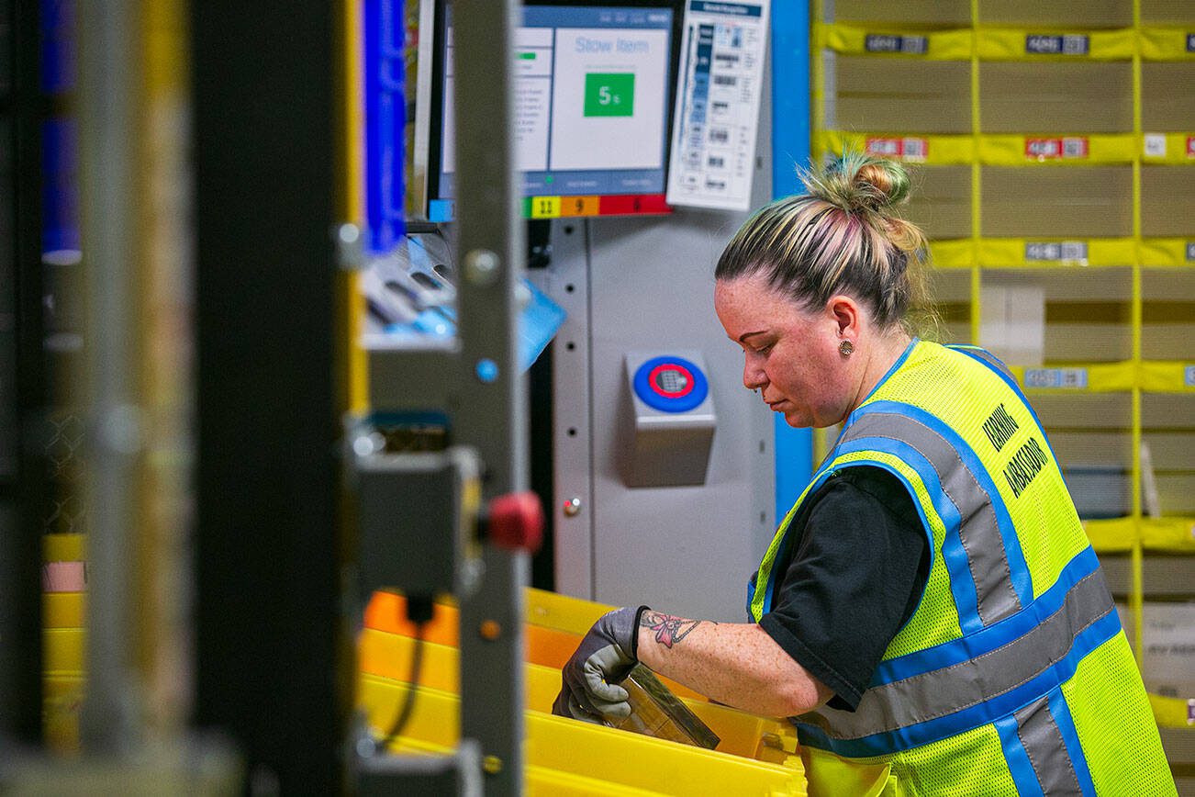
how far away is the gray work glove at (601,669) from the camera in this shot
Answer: 1.97 m
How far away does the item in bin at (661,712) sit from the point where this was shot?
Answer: 2.01 m
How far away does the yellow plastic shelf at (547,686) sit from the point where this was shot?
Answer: 2.08 m
